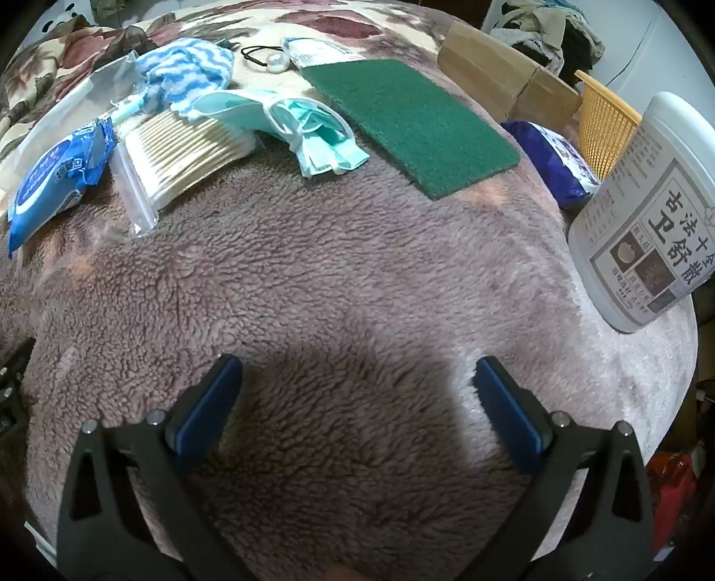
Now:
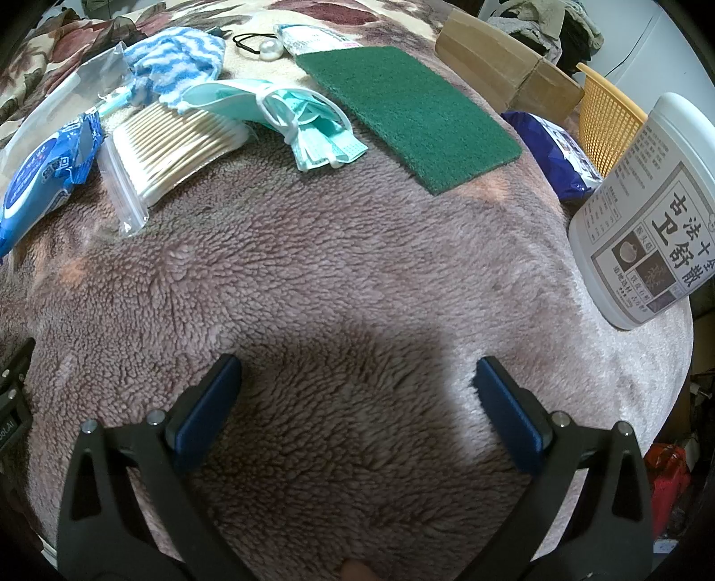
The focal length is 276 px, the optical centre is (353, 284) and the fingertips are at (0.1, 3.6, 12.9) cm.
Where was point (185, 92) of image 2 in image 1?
[195, 101]
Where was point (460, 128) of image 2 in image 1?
[459, 137]
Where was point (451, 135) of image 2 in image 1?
[449, 143]
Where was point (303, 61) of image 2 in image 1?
[308, 74]
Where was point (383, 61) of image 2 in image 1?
[385, 74]
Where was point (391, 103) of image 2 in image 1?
[392, 114]
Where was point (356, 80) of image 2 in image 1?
[359, 92]
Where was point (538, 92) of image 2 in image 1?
[537, 101]
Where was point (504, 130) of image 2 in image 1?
[502, 138]
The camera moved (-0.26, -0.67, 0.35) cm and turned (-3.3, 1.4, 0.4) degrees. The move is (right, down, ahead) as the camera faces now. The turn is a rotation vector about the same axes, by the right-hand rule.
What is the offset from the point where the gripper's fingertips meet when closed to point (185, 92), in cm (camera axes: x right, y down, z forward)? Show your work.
Same point in image 1: (195, 101)
Lens distortion: too large to triangulate
Depth ≈ 9.3 cm
Right of the camera ≈ -8.4 cm
Down from the camera ≈ -9.7 cm
From the fingertips = (right, down, depth) - fingertips = (-8.4, -9.7, 9.3) - (0.1, 3.6, 12.9) = (-8.5, -13.3, -3.6) cm
Between the fingers? no
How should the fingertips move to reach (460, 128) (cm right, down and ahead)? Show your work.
Same point in image 1: (459, 137)
Lens distortion: too large to triangulate
Depth ≈ 14.1 cm
Right of the camera ≈ 6.7 cm
Down from the camera ≈ -9.7 cm
From the fingertips = (right, down, depth) - fingertips = (6.7, -9.7, 14.1) - (0.1, 3.6, 12.9) = (6.6, -13.3, 1.2) cm
Between the fingers? no
